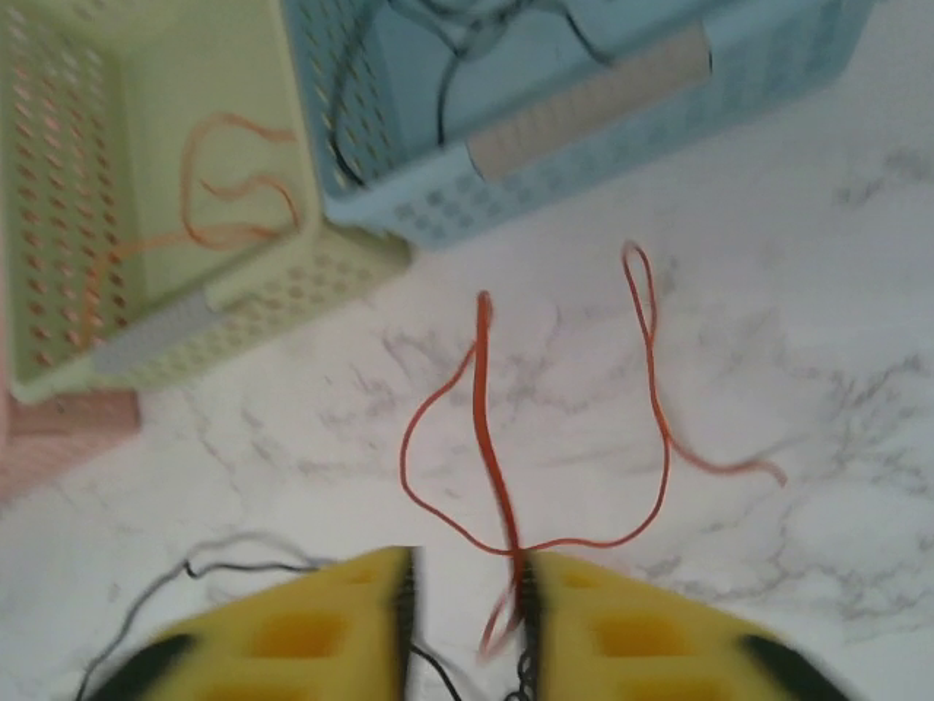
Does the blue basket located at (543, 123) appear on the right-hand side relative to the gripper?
yes
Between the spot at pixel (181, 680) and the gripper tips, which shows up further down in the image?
the spot at pixel (181, 680)
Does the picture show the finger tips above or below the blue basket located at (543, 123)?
below
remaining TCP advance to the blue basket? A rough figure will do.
5 inches
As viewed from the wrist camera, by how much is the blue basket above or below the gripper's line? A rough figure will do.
up: 2 inches
